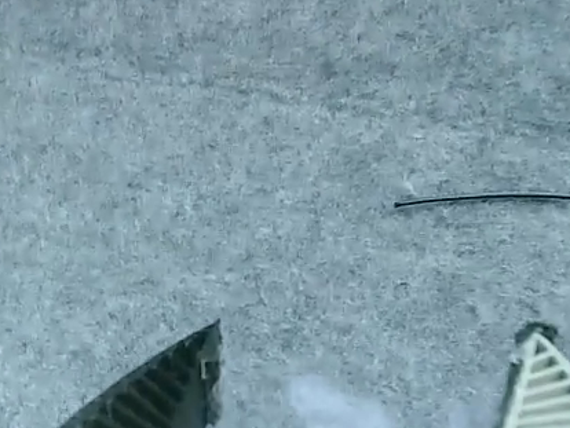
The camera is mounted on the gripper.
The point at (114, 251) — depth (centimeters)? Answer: Approximately 26.8 centimeters.
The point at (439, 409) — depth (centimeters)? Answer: Approximately 22.2 centimeters.
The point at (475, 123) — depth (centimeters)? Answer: Approximately 22.8 centimeters.
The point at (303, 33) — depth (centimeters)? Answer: Approximately 25.0 centimeters.
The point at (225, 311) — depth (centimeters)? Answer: Approximately 25.0 centimeters.
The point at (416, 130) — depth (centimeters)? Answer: Approximately 23.4 centimeters.
